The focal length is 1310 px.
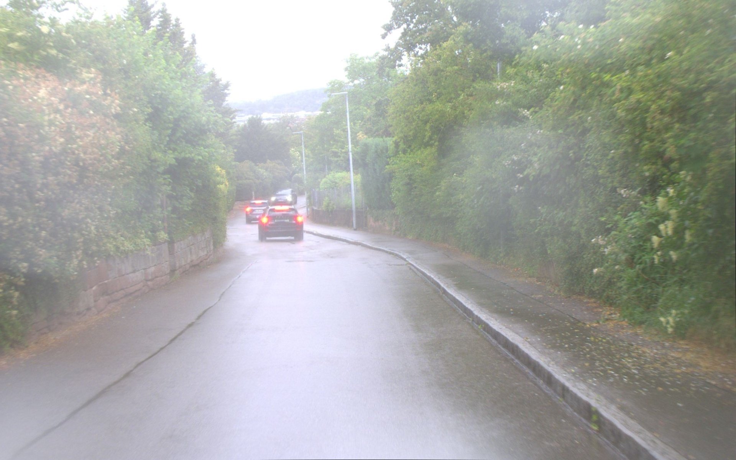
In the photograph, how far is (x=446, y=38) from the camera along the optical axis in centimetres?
3464

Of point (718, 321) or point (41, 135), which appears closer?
point (718, 321)

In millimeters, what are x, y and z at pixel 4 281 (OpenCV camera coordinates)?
(-3419, 533, 12426)

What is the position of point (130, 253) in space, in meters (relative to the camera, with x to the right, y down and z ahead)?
(-3.65, 0.43, 20.36)

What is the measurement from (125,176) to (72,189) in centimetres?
367

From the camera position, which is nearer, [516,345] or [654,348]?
[654,348]

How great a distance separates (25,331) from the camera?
542 inches

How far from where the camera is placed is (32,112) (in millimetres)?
12683

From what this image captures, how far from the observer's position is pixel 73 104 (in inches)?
594

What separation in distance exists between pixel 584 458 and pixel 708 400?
1566 mm

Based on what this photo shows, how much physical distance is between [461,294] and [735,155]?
497 inches

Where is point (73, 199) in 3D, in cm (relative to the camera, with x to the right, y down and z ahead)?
(-328, -28, 1475)

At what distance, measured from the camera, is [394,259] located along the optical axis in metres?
38.9

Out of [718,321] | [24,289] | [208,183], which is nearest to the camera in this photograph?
[718,321]

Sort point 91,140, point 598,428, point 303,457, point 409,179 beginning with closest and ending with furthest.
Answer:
point 303,457
point 598,428
point 91,140
point 409,179

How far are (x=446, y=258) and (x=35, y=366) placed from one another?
21673mm

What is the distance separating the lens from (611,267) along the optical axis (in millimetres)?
16706

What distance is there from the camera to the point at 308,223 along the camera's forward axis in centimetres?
5321

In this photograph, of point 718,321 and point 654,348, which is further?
point 654,348

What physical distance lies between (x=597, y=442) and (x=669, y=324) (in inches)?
162

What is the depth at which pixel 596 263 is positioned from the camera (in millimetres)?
17600

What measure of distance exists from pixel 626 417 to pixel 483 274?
18.3 meters

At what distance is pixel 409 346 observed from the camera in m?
15.0
